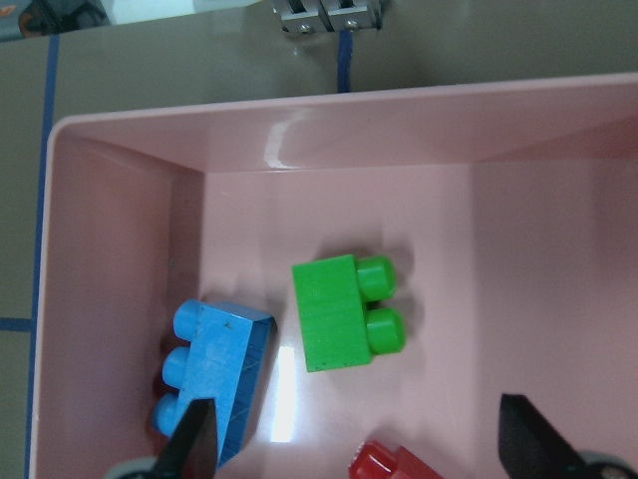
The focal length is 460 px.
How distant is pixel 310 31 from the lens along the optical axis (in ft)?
1.035

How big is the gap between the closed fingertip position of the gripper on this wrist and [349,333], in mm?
106

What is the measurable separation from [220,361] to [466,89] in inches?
8.16

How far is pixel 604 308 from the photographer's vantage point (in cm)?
26.5

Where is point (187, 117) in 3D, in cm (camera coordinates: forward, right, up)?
(22.7, -6.5, 6.0)

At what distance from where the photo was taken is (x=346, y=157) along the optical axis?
0.285 meters

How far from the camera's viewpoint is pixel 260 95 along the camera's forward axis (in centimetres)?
33.2

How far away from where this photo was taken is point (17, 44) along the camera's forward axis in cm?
39.4

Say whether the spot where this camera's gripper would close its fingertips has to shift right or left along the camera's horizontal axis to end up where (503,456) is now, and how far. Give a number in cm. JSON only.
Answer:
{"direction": "right", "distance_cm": 4.4}

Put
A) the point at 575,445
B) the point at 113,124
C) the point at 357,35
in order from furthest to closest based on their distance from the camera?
the point at 357,35
the point at 575,445
the point at 113,124

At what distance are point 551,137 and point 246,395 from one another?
9.22 inches

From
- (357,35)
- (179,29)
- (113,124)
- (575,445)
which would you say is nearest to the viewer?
(113,124)

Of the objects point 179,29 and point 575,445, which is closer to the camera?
point 575,445

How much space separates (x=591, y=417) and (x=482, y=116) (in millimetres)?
184

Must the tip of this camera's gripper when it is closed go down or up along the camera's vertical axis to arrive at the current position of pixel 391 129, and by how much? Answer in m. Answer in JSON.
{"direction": "up", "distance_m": 0.114}

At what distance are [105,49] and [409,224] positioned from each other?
0.916 feet

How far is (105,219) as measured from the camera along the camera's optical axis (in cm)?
28.3

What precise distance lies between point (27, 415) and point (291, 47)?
35.1cm

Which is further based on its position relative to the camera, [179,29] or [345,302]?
[179,29]

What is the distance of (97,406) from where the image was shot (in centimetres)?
27.7

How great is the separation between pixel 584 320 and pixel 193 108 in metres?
0.244

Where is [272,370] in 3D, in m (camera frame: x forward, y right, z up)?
(0.313, -0.033, -0.089)

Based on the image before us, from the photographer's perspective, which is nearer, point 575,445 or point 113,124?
point 113,124

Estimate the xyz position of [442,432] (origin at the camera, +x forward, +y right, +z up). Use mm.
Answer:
(284, 74, -118)

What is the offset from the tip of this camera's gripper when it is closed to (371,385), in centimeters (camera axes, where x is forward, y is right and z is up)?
(13.6, 2.0, -3.6)

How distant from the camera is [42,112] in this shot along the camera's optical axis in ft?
1.253

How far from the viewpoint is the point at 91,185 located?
27.2 centimetres
